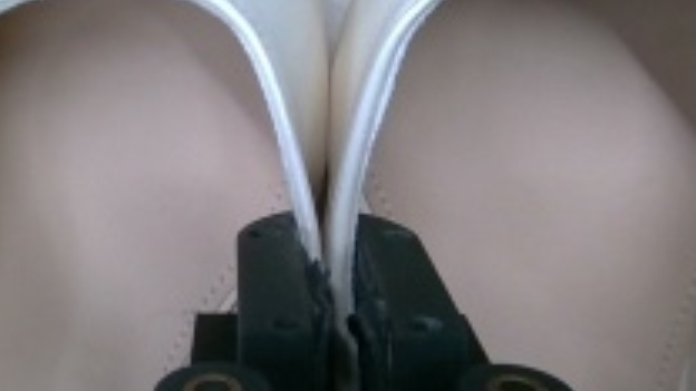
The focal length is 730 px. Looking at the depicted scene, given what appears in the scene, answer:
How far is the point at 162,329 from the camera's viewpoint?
0.16m

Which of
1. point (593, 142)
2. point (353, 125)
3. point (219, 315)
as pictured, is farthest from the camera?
point (593, 142)

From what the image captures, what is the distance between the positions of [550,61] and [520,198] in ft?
0.09

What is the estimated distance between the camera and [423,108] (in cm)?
15.1

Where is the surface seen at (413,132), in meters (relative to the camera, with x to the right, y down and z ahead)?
(0.013, -0.013, 0.151)

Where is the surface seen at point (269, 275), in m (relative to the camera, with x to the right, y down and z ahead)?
(-0.010, 0.010, 0.090)

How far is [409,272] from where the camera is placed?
91mm

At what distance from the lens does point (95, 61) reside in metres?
0.16

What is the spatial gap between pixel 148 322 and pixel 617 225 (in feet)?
0.33

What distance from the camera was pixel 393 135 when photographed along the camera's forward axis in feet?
0.50

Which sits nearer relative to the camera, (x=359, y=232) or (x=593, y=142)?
(x=359, y=232)

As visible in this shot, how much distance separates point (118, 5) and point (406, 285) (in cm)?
10.8

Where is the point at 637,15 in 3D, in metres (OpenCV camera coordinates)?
(0.054, -0.034, 0.147)

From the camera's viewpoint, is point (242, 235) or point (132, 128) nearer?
point (242, 235)

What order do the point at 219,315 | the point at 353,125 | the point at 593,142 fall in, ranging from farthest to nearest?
1. the point at 593,142
2. the point at 353,125
3. the point at 219,315

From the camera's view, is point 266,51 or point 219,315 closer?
point 219,315

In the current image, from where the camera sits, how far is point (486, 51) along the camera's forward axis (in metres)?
0.15

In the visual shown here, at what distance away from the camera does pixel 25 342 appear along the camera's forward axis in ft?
0.51

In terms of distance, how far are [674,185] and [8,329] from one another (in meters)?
0.14

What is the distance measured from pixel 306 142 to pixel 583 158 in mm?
57

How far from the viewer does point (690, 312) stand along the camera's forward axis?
0.14 meters

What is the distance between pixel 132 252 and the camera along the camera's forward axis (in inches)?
6.25
